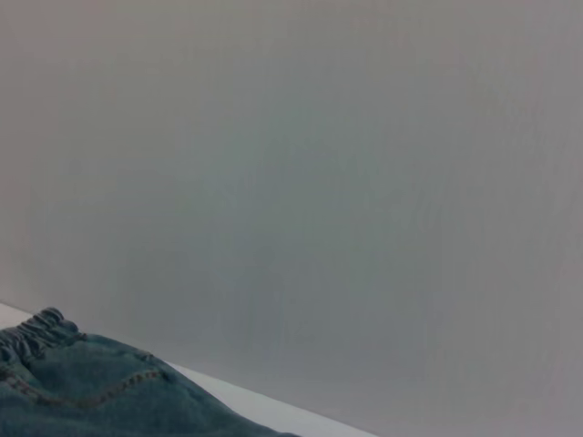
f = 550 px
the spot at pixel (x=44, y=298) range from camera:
507 mm.
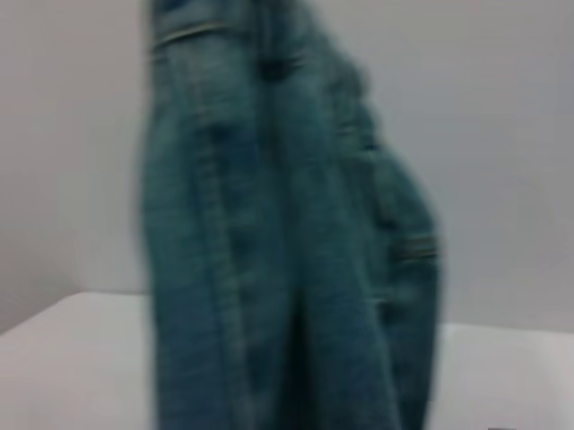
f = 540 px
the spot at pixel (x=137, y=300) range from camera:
632 mm.
